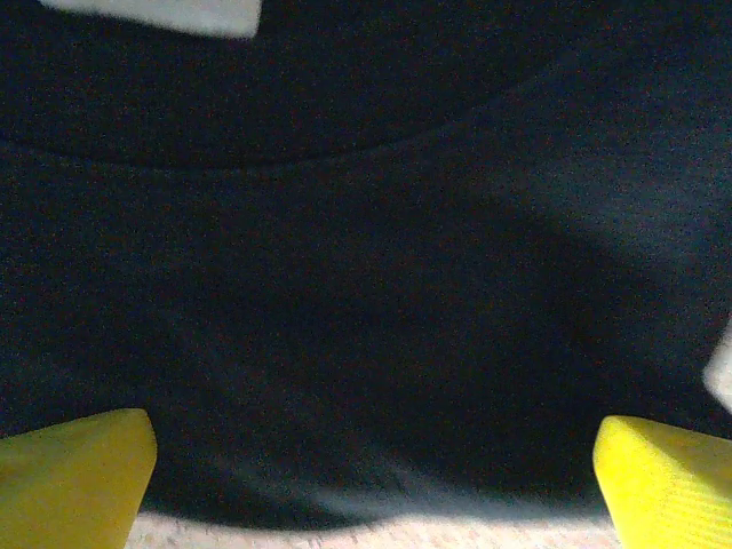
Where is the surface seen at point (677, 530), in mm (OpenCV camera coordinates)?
(49, 40, 69)

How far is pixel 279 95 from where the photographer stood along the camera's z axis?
0.327 feet

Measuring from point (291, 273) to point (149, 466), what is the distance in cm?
5.1

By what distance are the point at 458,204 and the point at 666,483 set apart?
66mm

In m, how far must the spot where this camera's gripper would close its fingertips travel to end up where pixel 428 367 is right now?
0.023

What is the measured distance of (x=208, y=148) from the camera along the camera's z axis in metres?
0.102

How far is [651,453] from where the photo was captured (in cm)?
7.5

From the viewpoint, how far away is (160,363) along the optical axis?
11.1 centimetres

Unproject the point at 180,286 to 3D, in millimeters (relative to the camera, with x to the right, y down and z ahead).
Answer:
(-46, 3, 110)

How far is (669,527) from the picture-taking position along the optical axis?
0.233ft

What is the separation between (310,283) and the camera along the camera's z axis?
109 mm

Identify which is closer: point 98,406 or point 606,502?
point 606,502

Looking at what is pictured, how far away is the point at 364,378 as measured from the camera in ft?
0.356

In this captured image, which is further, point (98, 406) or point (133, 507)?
point (98, 406)

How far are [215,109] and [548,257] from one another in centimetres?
8.5

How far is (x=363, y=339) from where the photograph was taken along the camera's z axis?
0.109 meters

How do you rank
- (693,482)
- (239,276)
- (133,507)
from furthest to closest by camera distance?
(239,276) > (133,507) > (693,482)

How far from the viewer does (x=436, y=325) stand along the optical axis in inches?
4.22

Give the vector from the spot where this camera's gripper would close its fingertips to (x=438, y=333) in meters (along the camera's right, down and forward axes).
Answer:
(0.016, -0.020, 0.014)

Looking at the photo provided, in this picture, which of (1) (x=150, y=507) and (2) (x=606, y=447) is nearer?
(2) (x=606, y=447)

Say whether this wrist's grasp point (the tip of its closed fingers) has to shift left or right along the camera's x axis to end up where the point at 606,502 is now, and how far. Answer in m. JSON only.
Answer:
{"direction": "right", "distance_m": 0.048}

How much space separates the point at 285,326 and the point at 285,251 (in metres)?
0.019

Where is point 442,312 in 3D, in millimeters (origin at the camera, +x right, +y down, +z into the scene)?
(18, 9, 107)

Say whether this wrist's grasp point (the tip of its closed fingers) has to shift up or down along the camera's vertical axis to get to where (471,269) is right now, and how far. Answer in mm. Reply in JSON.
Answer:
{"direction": "up", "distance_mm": 35}

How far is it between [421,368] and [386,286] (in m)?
0.022

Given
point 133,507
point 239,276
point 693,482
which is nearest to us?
point 693,482
